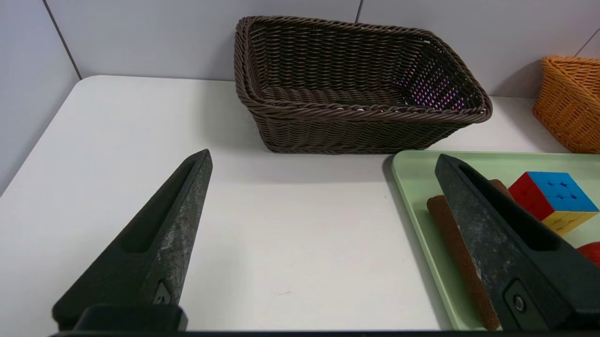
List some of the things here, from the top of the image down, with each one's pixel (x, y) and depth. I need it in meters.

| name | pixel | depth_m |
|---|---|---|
| dark brown wicker basket | [307, 85] | 0.477 |
| light brown wicker basket | [567, 104] | 0.464 |
| green tray | [416, 181] | 0.385 |
| colorful cube | [554, 199] | 0.319 |
| red round object | [591, 251] | 0.273 |

